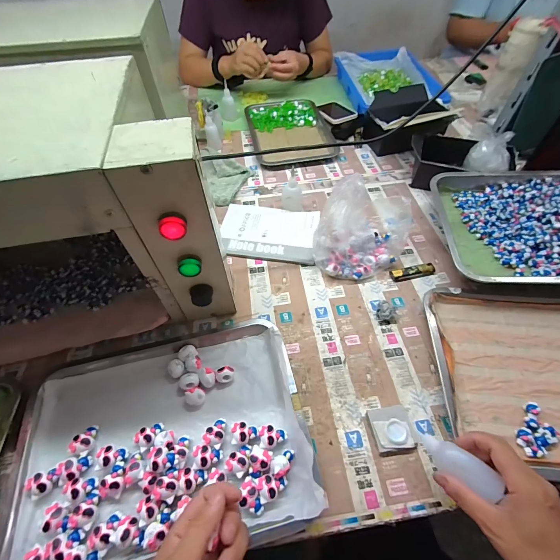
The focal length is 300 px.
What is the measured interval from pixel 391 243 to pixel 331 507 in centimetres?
41.1

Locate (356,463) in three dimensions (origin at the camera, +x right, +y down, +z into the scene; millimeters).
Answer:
(93, 224, 362)

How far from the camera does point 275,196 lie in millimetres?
666

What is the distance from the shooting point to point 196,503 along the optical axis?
274 millimetres

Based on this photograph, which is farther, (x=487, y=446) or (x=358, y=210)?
(x=358, y=210)

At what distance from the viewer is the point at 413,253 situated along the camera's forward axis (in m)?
0.562

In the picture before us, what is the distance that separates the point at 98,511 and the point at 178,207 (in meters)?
0.351

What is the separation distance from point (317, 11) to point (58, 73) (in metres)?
0.861

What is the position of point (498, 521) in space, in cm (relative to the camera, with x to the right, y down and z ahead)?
(19.9, 22.1, 27.0)

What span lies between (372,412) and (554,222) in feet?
1.533

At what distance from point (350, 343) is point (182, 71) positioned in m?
1.018

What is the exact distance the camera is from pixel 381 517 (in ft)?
1.090

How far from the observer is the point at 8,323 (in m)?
0.465

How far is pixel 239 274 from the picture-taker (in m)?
0.537

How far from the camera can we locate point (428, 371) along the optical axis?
43.0 centimetres

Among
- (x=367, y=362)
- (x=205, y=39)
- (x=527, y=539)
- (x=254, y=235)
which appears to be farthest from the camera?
(x=205, y=39)

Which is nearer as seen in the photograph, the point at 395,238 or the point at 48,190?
the point at 48,190

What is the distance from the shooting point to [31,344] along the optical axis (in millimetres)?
449

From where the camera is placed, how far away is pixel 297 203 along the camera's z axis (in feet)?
2.036

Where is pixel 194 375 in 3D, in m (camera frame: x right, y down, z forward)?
(-0.119, 0.133, 0.412)

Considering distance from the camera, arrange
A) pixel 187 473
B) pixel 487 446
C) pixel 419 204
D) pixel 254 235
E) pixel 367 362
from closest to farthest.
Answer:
1. pixel 487 446
2. pixel 187 473
3. pixel 367 362
4. pixel 254 235
5. pixel 419 204

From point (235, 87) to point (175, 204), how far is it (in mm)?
822

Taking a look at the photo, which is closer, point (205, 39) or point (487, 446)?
point (487, 446)
